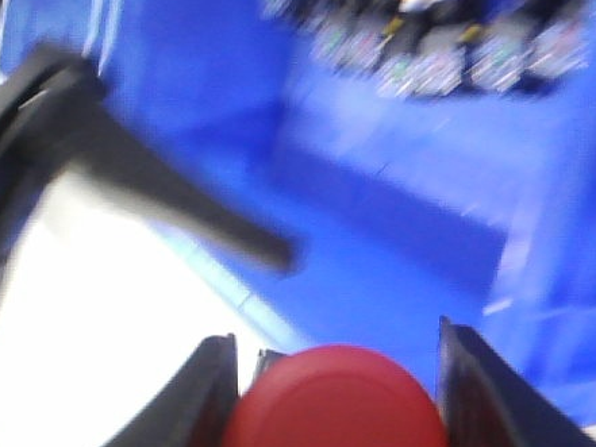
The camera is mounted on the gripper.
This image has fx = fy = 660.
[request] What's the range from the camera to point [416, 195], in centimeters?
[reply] 45.3 centimeters
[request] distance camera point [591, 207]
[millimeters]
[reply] 188 millimeters
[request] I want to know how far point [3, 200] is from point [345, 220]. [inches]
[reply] 13.7 inches
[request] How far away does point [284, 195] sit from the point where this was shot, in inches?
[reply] 22.7 inches
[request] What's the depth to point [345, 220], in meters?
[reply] 0.511 meters
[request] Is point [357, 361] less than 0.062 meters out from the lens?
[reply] No
